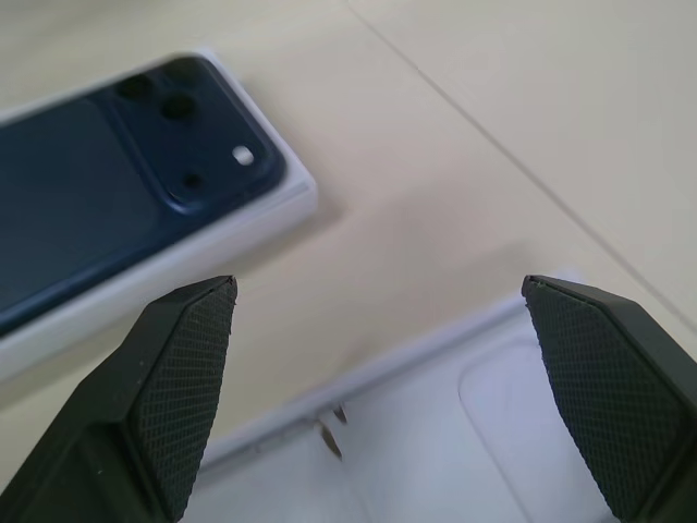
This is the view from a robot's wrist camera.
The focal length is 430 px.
Input: Is point (27, 405) more distant from the camera than 0.2 m? Format: JSON
Output: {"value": false}
Input: the camera and point (354, 487) less than 0.2 m apart? Format: JSON
Output: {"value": true}
Input: Tell me by how much point (412, 40) is farther from the camera than point (526, 258). (Unit: meters) Format: JSON
Output: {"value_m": 0.06}
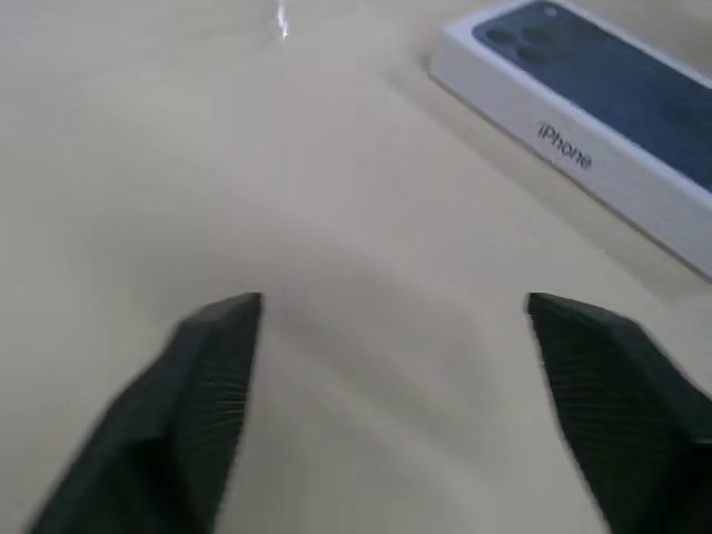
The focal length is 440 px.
Input: Is point (424, 124) more distant from the camera than 0.55 m? Format: JSON
Output: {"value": false}
Input: the camera and point (623, 134) less than 0.08 m apart? Format: JSON
Output: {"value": false}
Input: Tell me by how much point (590, 211) is farther from the camera than point (404, 397). (Unit: meters) Format: JSON
Output: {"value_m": 0.08}
